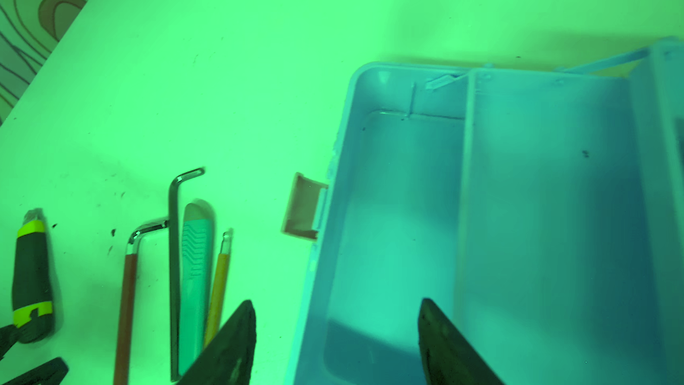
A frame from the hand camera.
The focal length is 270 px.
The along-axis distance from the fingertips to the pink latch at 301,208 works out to 122 millimeters.
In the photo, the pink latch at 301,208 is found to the left of the gripper.
